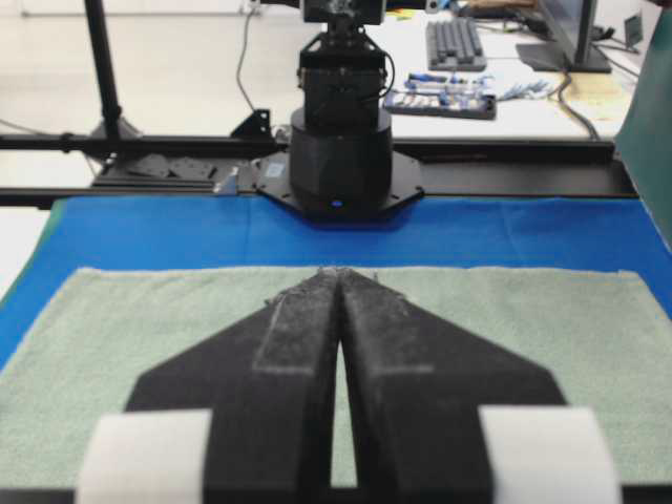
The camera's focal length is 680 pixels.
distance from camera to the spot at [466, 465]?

approximately 3.0in

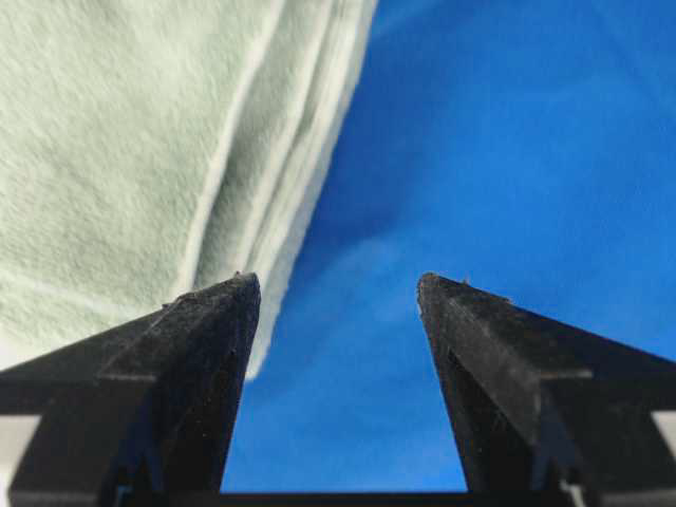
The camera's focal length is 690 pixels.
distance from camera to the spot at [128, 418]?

approximately 3.1in

